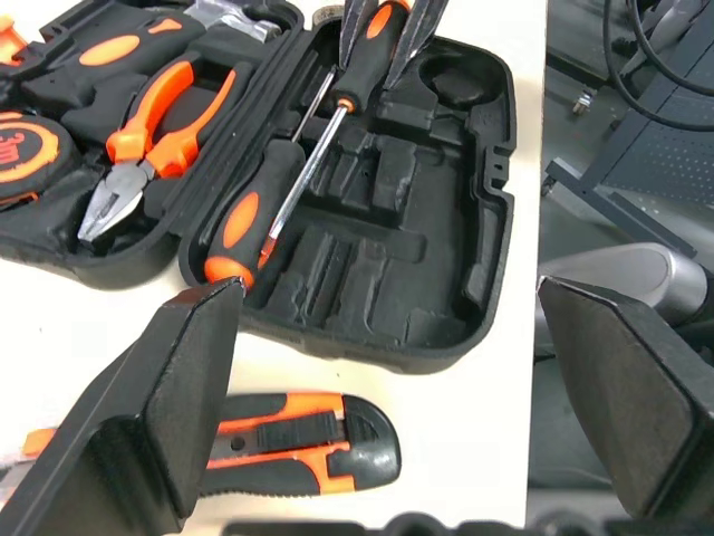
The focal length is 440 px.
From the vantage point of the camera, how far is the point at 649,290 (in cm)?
37.9

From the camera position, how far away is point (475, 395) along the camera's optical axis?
0.634ft

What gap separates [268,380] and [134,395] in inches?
5.07

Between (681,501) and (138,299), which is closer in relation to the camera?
(681,501)

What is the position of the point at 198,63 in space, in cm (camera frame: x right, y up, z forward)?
(-9.9, 12.7, 27.3)

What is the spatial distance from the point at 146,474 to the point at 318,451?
0.353 ft

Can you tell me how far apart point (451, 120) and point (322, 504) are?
0.231m

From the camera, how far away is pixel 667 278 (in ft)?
1.235

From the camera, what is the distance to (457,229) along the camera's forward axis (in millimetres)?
242

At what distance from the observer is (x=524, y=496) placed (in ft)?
0.576

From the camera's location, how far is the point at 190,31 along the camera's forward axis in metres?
0.283

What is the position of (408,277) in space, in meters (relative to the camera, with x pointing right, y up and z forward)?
(0.026, -0.005, 0.219)

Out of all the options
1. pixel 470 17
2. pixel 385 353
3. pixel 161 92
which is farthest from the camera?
pixel 470 17

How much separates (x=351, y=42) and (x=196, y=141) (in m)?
0.105

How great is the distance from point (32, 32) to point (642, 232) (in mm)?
1375

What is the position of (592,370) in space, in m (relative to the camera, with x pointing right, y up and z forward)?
(0.044, -0.019, 0.082)

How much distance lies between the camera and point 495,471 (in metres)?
0.178

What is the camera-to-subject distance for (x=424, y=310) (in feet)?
0.685

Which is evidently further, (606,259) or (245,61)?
(606,259)

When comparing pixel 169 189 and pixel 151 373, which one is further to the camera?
pixel 169 189

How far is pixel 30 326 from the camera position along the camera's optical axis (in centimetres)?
18.4

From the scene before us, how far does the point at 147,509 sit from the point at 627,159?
1.388m

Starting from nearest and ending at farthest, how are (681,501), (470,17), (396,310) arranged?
(681,501), (396,310), (470,17)
